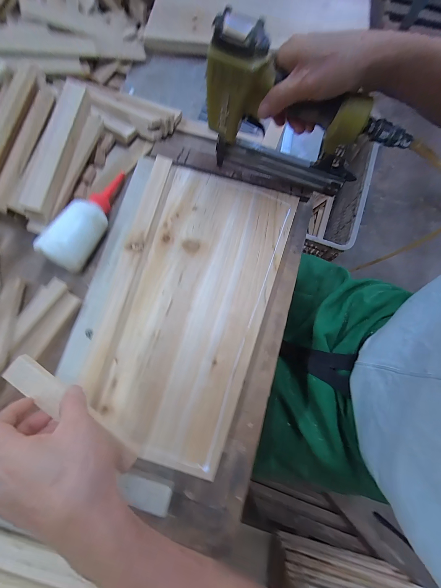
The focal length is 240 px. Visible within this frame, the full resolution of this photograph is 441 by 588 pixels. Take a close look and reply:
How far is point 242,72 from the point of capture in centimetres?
25.1

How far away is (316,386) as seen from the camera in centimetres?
38.9

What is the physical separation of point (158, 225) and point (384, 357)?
36.8cm

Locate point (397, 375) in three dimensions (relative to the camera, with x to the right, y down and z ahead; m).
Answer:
(0.206, 0.095, 0.280)

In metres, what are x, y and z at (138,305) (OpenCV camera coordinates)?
(-0.119, 0.017, 0.349)

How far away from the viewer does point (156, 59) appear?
47.9cm

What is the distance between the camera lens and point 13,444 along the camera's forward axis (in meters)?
0.18

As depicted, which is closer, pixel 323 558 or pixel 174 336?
pixel 174 336

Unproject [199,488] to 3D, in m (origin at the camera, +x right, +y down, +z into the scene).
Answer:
(-0.026, 0.246, 0.304)

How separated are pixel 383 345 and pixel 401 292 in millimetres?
168

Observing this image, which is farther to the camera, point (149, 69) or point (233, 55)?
point (149, 69)

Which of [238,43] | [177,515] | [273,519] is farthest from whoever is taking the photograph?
[273,519]

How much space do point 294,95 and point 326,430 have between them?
442 mm

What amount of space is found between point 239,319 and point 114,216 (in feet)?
0.85

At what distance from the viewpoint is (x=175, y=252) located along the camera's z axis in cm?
37.1

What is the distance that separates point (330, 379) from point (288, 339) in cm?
11.8

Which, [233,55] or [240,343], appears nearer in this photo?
[233,55]

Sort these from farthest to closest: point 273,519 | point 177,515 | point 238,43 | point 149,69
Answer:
point 273,519 → point 149,69 → point 177,515 → point 238,43

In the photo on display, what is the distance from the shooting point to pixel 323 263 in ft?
1.69

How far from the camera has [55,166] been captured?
0.34 metres

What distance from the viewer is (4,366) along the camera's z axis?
29.9 cm

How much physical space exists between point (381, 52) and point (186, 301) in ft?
1.12

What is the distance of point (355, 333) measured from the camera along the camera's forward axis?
0.40 m
